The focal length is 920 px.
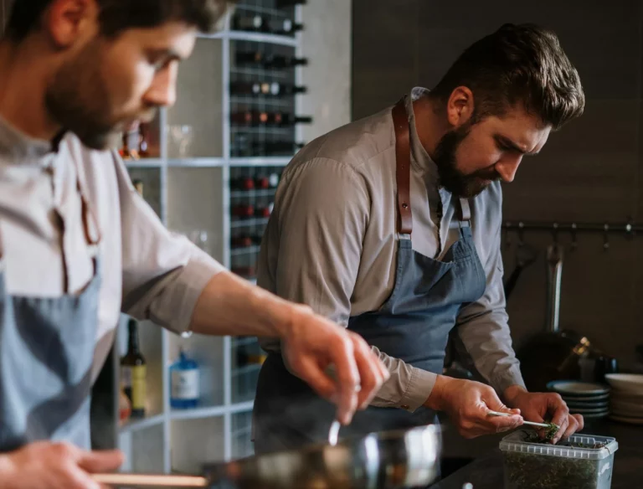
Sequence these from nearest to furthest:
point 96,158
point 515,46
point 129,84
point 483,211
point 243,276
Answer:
point 129,84 → point 96,158 → point 515,46 → point 483,211 → point 243,276

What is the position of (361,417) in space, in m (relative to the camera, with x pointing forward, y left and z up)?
(2.12, -0.09, -0.40)

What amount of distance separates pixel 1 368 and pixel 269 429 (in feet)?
3.61

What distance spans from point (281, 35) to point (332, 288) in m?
2.29

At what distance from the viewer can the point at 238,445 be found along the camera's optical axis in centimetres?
420

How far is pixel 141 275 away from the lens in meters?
1.38

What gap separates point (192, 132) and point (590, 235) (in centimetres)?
171

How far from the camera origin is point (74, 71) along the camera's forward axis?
1092mm

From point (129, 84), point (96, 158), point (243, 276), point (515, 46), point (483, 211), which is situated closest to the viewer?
point (129, 84)

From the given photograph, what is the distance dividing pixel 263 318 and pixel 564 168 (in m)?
2.84

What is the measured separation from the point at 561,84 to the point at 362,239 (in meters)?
0.55

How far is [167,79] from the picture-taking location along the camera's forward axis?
3.61 feet

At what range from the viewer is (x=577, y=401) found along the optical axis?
255 cm

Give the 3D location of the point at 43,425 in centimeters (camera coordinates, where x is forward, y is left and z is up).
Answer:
(121, 37, -24)

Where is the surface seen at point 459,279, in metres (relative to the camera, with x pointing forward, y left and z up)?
(2.25, -0.34, -0.09)

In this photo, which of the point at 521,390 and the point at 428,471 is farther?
the point at 521,390

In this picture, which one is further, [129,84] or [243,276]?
[243,276]

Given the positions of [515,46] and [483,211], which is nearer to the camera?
[515,46]

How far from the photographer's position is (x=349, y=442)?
1145 millimetres

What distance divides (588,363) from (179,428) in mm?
1739

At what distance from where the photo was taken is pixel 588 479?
5.72 ft

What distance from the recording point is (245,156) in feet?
12.9

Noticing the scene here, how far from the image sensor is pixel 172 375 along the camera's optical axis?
3752mm
